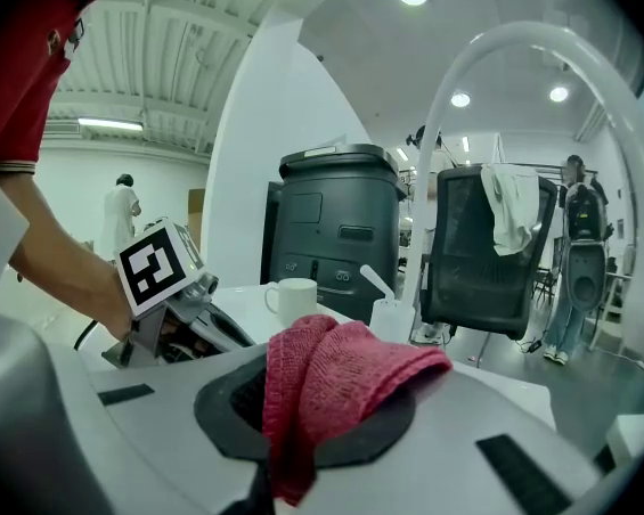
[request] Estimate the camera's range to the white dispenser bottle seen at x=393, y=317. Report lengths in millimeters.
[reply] roughly 202 millimetres
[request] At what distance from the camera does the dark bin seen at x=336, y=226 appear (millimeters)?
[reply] roughly 639 millimetres
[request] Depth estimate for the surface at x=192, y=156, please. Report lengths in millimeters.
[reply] roughly 2904 millimetres
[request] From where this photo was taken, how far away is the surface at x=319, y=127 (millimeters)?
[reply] roughly 2210 millimetres
